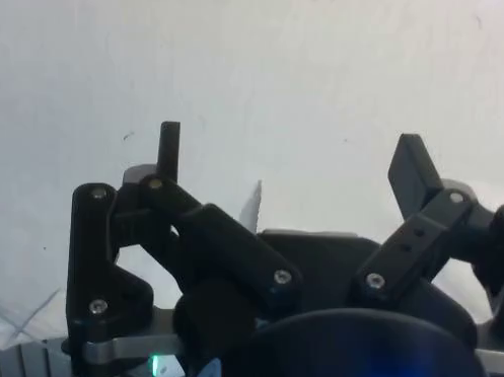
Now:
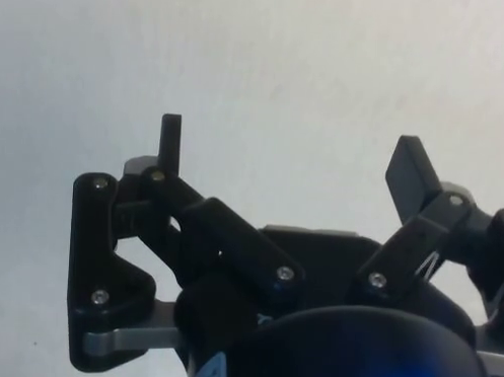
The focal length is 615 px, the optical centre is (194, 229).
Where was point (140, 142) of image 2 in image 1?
[105, 55]
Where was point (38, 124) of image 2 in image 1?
[13, 46]
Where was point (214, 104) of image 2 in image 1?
[166, 14]
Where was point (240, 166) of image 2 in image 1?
[199, 70]
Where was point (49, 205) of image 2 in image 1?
[35, 120]
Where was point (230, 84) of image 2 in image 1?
out of view
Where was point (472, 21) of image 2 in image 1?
out of view
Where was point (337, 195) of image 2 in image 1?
[290, 90]
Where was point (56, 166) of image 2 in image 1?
[35, 84]
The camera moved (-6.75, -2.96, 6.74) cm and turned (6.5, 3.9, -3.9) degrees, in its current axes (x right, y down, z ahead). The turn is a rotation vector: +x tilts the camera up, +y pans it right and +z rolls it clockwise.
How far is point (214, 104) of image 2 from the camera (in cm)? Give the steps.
In image 1: (166, 14)
Lens distortion: small
Without the rotation = (166, 14) rotated by (-6.5, -3.9, 3.9) degrees = (137, 86)
Parallax in x = 137 - 214 = -77 px
Pixels from centre = 137 - 194 = -57 px
Depth = (focal length * move right - pixels from centre * move ahead) / parallax = (615 * (-6.75) - (-57) * 6.74) / (-77) = (-4151.25 - (-384.18)) / (-77) = -3767.07 / (-77) = 48.9 cm
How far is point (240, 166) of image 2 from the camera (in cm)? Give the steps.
In image 1: (199, 70)
Lens distortion: small
Without the rotation = (199, 70) rotated by (-6.5, -3.9, 3.9) degrees = (166, 142)
Parallax in x = 166 - 240 = -74 px
Pixels from centre = 166 - 194 = -28 px
Depth = (focal length * move right - pixels from centre * move ahead) / parallax = (615 * (-6.75) - (-28) * 6.74) / (-74) = (-4151.25 - (-188.72)) / (-74) = -3962.53 / (-74) = 53.5 cm
